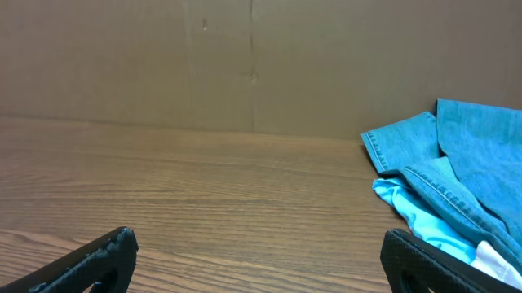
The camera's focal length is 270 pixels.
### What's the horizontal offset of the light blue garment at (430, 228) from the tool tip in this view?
right: 8.6 inches

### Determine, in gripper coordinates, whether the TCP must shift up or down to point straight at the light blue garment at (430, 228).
down

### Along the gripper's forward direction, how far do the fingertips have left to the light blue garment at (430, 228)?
7.6 inches

